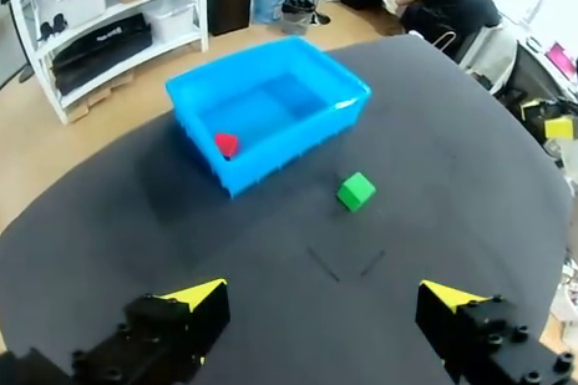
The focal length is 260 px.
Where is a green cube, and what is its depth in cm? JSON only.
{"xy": [355, 192], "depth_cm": 29.8}
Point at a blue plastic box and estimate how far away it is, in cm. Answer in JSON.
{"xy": [278, 95], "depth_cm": 38.8}
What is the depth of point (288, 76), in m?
0.416
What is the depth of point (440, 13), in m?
1.380
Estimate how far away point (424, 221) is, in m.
0.334
